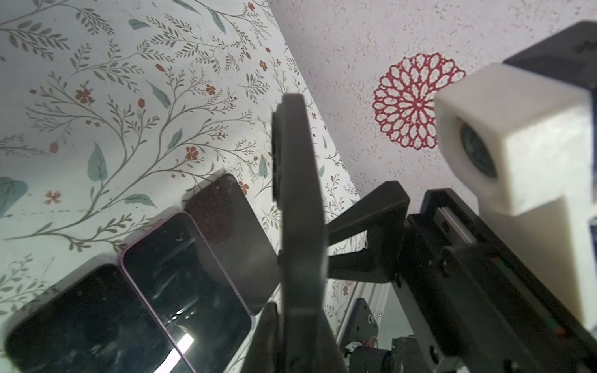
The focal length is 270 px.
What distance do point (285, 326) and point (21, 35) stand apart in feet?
0.990

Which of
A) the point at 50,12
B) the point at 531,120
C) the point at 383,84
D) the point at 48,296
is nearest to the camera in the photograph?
the point at 531,120

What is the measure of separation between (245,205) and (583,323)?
28.4 centimetres

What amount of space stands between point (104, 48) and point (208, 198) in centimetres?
17.2

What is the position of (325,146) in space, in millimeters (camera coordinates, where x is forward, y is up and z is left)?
(514, 76, -50)

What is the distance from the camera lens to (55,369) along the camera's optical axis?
0.184 m

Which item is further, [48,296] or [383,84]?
[383,84]

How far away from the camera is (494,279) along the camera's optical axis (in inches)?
4.30

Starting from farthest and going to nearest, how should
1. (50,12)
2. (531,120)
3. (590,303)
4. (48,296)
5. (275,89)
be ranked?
(275,89) → (50,12) → (48,296) → (590,303) → (531,120)

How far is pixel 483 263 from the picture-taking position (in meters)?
0.115

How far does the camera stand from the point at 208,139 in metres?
0.317

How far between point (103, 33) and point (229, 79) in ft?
0.483

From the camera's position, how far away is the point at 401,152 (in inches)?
21.60

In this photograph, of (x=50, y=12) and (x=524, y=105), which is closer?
(x=524, y=105)

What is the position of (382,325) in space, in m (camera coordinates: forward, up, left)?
(0.522, -0.243, -0.157)

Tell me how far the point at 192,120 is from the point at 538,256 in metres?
0.312

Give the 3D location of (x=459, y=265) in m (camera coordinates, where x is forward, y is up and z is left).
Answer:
(0.115, -0.031, -0.068)

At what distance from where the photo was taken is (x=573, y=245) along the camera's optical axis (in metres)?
0.078

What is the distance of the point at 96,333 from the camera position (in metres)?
0.202

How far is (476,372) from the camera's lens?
0.406 feet

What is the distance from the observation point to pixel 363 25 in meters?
0.472

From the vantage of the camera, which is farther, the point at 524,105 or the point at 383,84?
the point at 383,84

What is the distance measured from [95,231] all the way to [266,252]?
0.178m
